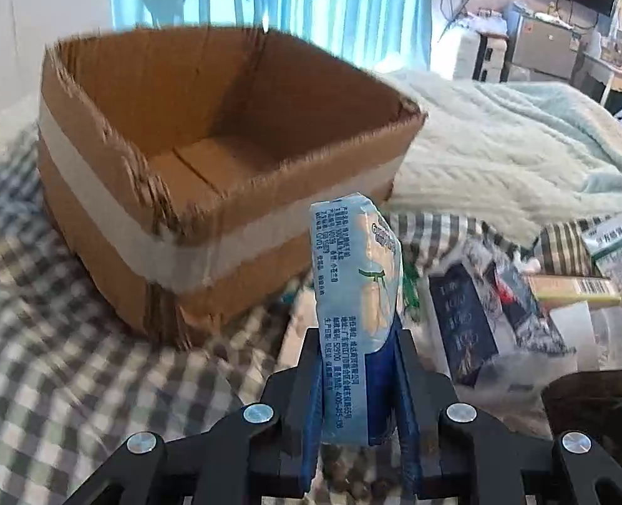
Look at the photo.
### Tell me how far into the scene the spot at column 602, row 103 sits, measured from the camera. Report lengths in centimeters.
Relative to the camera, the spot at column 602, row 103 sits at a depth of 157.8 cm.

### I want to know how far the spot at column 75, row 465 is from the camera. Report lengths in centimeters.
The depth of the spot at column 75, row 465 is 12.9 cm.

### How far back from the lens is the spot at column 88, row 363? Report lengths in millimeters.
Looking through the camera, the spot at column 88, row 363 is about 185 mm away.

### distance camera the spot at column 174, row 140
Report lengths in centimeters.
The spot at column 174, row 140 sits 41.2 cm from the camera.

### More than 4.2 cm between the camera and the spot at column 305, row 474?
yep

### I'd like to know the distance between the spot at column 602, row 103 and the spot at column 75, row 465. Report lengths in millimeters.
The real-world distance between the spot at column 602, row 103 and the spot at column 75, row 465 is approximately 2445 mm.

